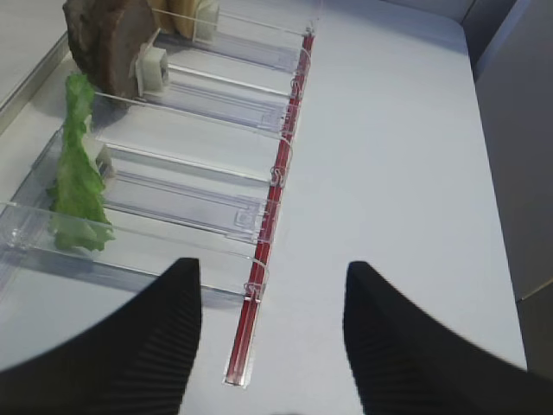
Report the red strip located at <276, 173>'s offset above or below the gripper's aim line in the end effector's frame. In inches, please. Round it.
The gripper should go 2 inches down.
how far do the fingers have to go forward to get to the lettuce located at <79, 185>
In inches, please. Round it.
The lettuce located at <79, 185>: 5 inches.
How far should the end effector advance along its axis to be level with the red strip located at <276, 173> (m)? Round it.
Close to 0.25 meters.
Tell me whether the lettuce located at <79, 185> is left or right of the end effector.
Left, I think.
